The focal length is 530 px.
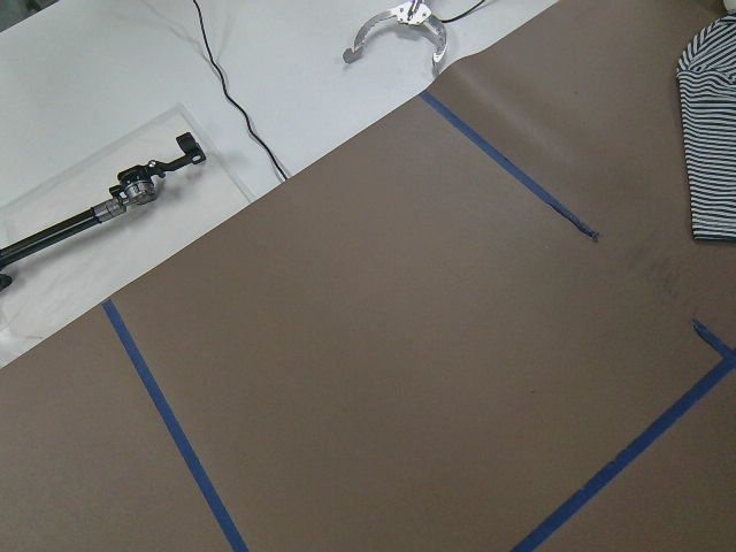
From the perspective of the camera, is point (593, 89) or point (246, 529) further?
point (593, 89)

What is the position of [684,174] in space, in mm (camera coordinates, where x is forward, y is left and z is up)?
(517, -306, 102)

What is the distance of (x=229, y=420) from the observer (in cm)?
46.3

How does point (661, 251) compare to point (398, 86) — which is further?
point (398, 86)

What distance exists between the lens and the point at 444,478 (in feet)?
1.384

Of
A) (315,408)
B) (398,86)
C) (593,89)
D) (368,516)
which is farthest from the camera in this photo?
(398,86)

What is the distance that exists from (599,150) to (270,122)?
43.5cm

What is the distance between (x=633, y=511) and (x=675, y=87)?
0.431 m

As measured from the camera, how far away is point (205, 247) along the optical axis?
54.5cm

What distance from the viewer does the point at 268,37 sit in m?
0.825

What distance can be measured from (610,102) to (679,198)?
0.430ft

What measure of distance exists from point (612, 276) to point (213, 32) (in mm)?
704

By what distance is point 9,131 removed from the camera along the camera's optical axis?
796 millimetres

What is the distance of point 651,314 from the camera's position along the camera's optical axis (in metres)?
0.460

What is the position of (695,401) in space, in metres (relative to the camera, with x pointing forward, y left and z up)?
(0.425, -0.260, -0.098)

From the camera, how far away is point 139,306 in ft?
1.718

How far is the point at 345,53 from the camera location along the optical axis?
2.532 ft

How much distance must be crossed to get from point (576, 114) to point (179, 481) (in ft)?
1.714

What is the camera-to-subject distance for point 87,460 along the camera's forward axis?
462mm

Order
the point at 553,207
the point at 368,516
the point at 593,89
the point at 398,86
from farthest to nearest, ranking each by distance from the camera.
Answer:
the point at 398,86 > the point at 593,89 > the point at 553,207 > the point at 368,516

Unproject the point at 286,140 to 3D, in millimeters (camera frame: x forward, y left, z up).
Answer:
(733, 112, 189)

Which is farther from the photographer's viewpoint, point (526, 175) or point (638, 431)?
point (526, 175)

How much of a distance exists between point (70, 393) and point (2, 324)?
24.1 centimetres
